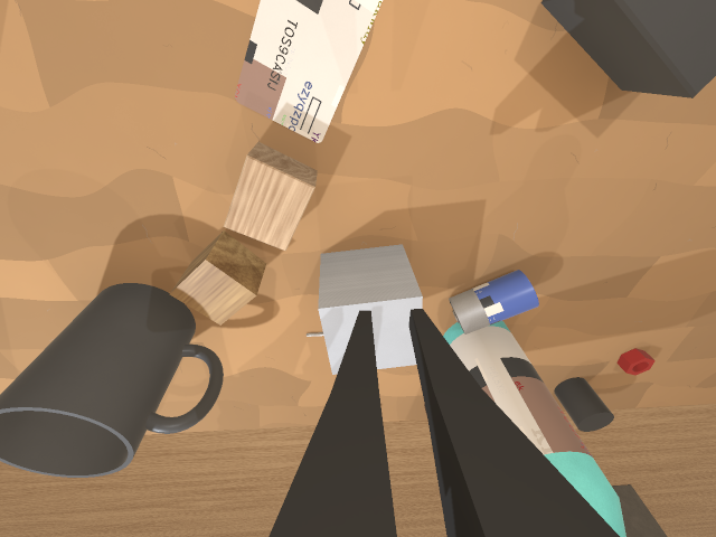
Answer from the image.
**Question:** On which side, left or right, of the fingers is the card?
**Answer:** left

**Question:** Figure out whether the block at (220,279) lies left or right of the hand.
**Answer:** left

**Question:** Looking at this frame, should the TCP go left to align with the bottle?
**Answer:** No

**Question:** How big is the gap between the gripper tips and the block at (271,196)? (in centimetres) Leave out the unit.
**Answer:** 9.7

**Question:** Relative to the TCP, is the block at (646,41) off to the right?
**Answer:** Yes

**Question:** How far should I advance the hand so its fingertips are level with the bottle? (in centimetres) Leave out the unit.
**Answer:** 0.8

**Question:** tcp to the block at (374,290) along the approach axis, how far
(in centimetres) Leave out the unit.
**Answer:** 4.8

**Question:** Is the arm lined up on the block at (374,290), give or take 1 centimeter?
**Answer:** No

